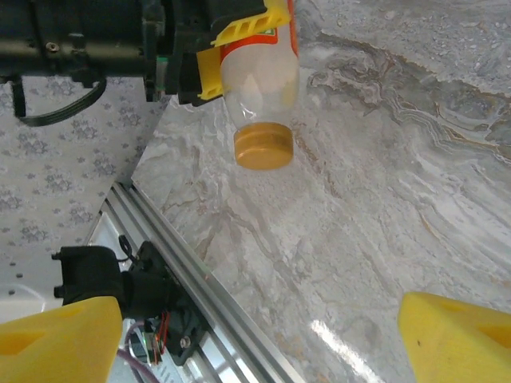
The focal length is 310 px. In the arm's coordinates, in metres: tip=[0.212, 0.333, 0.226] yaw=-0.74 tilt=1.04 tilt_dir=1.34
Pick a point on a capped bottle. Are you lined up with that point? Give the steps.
Capped bottle: pixel (262, 88)
Going straight down, the gripper lands at: (431, 316)
Gap right in the picture ≈ -0.037 m
Gap up in the picture ≈ 0.142 m
Picture right, in the arm's axes = (cos(yaw), sin(yaw)) = (cos(-0.74), sin(-0.74)) = (0.738, -0.674)
Picture up, in the arm's axes = (-sin(yaw), cos(yaw)) = (0.674, 0.738)
Move = gap right × picture right + gap up × picture up = -0.037 × (0.738, -0.674) + 0.142 × (0.674, 0.738) = (0.068, 0.130) m
Target = tip + move = (0.212, 0.333) + (0.068, 0.130) = (0.280, 0.463) m
Distance to move = √(0.068² + 0.130²) = 0.147 m
Lined up (within 0.02 m)? 0.147 ≥ 0.02, so no
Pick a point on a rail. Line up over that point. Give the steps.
Rail: pixel (199, 279)
Going straight down, the gripper lands at: (431, 316)
Gap right in the picture ≈ -0.272 m
Gap up in the picture ≈ 0.056 m
Picture right, in the arm's axes = (cos(yaw), sin(yaw)) = (cos(-0.74), sin(-0.74)) = (0.738, -0.674)
Picture up, in the arm's axes = (-sin(yaw), cos(yaw)) = (0.674, 0.738)
Move = gap right × picture right + gap up × picture up = -0.272 × (0.738, -0.674) + 0.056 × (0.674, 0.738) = (-0.163, 0.225) m
Target = tip + move = (0.212, 0.333) + (-0.163, 0.225) = (0.049, 0.558) m
Distance to move = √((-0.163)² + 0.225²) = 0.278 m
Lined up already (within 0.02 m)? 0.278 ≥ 0.02, so no
